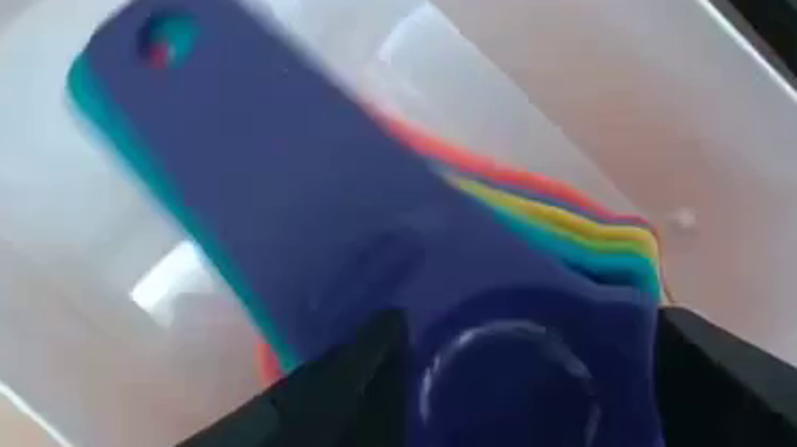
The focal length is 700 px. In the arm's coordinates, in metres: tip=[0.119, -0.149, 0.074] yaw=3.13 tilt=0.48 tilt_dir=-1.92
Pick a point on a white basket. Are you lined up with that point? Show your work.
White basket: at (9, 269)
Spot straight below the gripper: (537, 340)
Gap right in the picture ≈ -0.110 m
Gap up in the picture ≈ 0.012 m
Picture right, in the arm's axes = (cos(yaw), sin(yaw)) = (cos(3.13), sin(3.13)) = (-1.000, 0.012)
Picture up, in the arm's axes = (-sin(yaw), cos(yaw)) = (-0.012, -1.000)
Move = gap right × picture right + gap up × picture up = -0.110 × (-1.000, 0.012) + 0.012 × (-0.012, -1.000) = (0.110, -0.013) m
New position = tip + move = (0.119, -0.149) + (0.110, -0.013) = (0.229, -0.162) m
Distance to move = √(0.110² + (-0.013)²) = 0.111 m
Lined up (within 0.02 m)? 0.111 ≥ 0.02, so no
